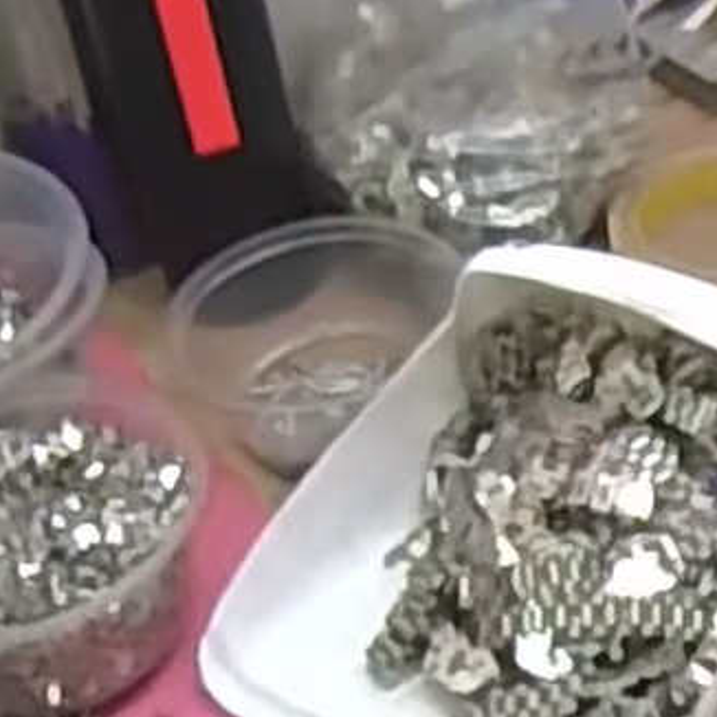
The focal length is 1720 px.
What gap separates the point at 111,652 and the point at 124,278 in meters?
0.216

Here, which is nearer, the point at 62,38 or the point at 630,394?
the point at 630,394

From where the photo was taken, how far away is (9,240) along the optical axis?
658 mm

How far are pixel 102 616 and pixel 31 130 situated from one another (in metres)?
0.249

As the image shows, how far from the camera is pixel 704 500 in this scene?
51.1 centimetres

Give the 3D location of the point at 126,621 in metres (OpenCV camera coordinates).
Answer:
(-0.067, 0.076, 0.509)

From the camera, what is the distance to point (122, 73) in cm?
63.1

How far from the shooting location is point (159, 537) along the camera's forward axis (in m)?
0.516

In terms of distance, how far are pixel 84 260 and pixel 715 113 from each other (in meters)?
0.304

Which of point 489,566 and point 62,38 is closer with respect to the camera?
point 489,566

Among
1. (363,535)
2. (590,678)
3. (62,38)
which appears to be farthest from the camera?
(62,38)

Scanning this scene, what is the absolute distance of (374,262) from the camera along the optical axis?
697mm

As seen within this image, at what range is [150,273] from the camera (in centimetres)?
70.2

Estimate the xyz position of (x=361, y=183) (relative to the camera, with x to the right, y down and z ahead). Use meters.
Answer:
(0.001, -0.067, 0.662)

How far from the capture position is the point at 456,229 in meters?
0.650

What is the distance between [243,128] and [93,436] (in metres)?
0.144

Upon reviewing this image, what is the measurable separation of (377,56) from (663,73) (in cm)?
13.4

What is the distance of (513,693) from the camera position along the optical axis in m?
0.498

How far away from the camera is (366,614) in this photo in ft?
1.779

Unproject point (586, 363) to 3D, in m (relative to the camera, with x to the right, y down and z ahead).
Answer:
(0.073, 0.002, 0.549)

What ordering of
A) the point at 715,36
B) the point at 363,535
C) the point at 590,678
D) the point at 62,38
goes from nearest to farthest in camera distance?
the point at 590,678 → the point at 363,535 → the point at 62,38 → the point at 715,36

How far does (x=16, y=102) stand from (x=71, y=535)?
22.9 cm
